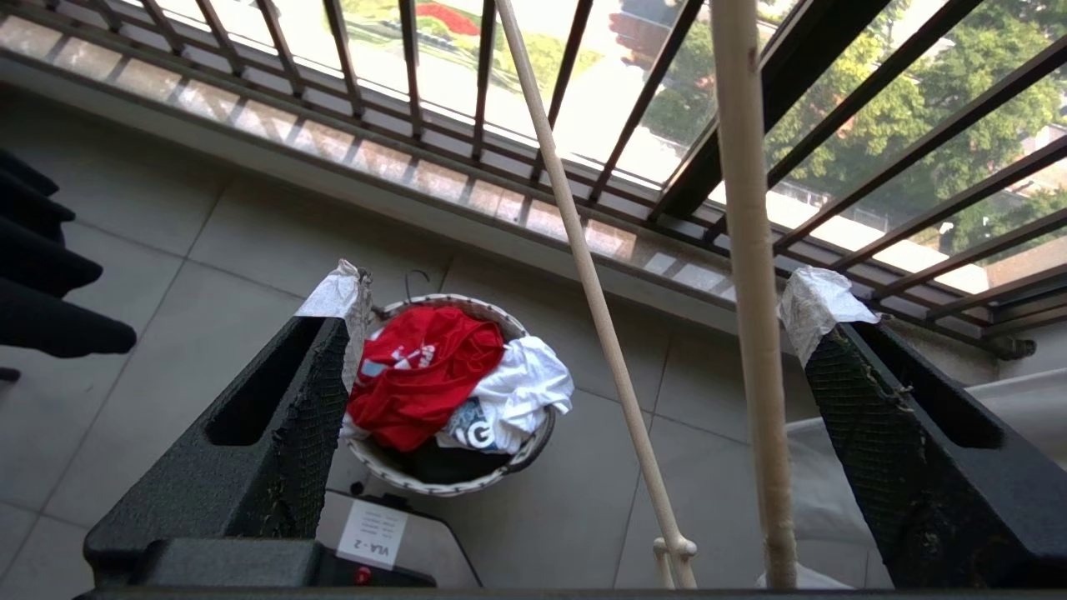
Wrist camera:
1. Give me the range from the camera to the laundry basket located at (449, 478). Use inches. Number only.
36.7
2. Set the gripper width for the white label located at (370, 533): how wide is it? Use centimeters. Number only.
10.0
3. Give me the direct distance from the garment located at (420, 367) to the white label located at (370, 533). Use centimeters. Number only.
32.4
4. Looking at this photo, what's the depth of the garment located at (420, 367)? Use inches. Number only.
34.6
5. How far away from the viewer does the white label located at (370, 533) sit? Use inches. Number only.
37.1
